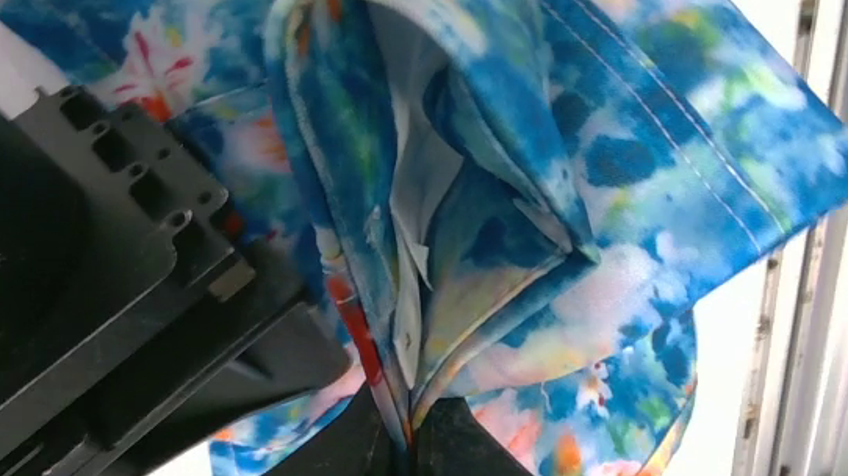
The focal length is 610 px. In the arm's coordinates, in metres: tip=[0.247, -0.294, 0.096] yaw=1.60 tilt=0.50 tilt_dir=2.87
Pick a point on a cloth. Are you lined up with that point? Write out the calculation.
Cloth: at (513, 137)
Where the gripper would land: (387, 260)
Error right in the picture ≈ 0.015 m
Error up in the picture ≈ 0.060 m
Picture right, in the arm's axes = (cos(yaw), sin(yaw)) = (cos(1.60), sin(1.60)) = (-0.029, 1.000)
Picture up, in the arm's axes = (-sin(yaw), cos(yaw)) = (-1.000, -0.029)
Move = error right × picture right + error up × picture up = 0.015 × (-0.029, 1.000) + 0.060 × (-1.000, -0.029) = (-0.060, 0.013) m
Goal = tip + move = (0.247, -0.294) + (-0.060, 0.013) = (0.187, -0.281) m
Distance to move = √((-0.060)² + 0.013²) = 0.061 m
Lined up (within 0.02 m)? 0.061 ≥ 0.02, so no
